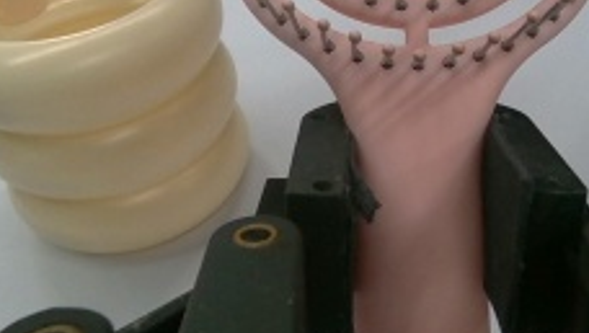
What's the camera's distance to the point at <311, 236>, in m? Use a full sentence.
The point at <311, 236> has a depth from the camera of 0.077 meters.
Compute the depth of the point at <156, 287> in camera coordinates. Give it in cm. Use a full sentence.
The distance from the camera to the point at <156, 287> is 23.0 centimeters.
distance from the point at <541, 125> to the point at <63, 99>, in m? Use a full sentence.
The 3D distance between the point at <541, 125> and the point at <63, 99> comes to 0.213 meters.
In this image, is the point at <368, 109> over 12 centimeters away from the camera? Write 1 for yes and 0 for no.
0
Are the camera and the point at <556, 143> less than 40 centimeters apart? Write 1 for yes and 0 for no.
1
